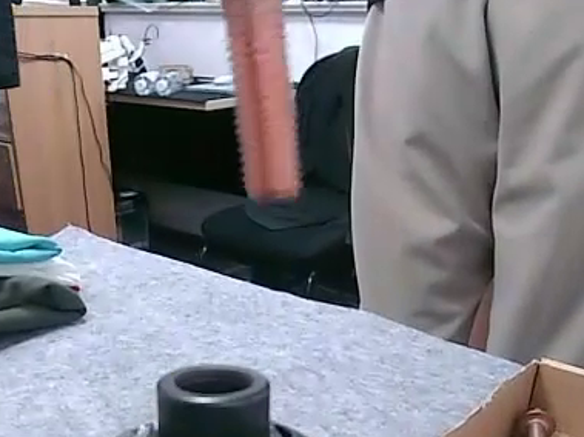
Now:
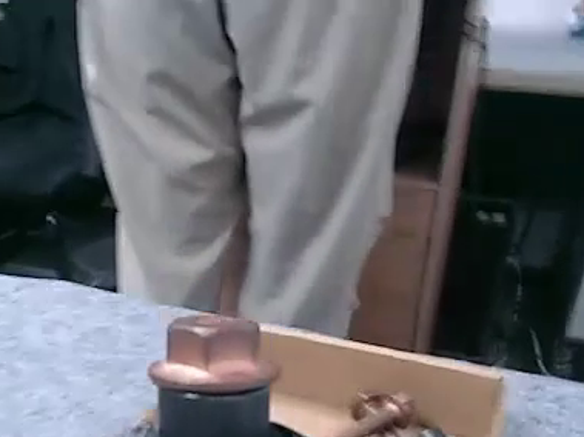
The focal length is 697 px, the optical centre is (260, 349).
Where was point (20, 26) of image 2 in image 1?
[313, 103]
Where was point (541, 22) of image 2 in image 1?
out of view
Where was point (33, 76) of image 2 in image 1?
[315, 152]
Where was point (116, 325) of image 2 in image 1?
[408, 352]
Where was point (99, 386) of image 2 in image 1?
[393, 400]
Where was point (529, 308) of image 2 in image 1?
out of view
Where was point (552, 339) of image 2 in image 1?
out of view
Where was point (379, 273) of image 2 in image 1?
out of view
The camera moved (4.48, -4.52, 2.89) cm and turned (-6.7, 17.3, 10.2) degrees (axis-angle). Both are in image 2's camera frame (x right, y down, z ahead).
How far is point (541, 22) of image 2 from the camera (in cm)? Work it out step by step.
Same point in image 1: out of view, so can't triangulate
Depth ≈ 150.7 cm
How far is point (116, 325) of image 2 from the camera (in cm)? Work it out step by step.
Same point in image 1: (408, 352)
Lens distortion: small
Corrected for the turn = (408, 352) rotated by (6.7, -17.3, -10.2) degrees = (187, 263)
Parallax in x = 187 − 116 = 71 px
Pixels from centre = 187 − 260 = -73 px
Depth = (focal length × move right − pixels from centre × move ahead) ÷ parallax = (697 × 4.48 − (-73) × 2.89) ÷ 71 = (3122.56 − (-210.97)) ÷ 71 = 3333.53 ÷ 71 = 47.0 cm
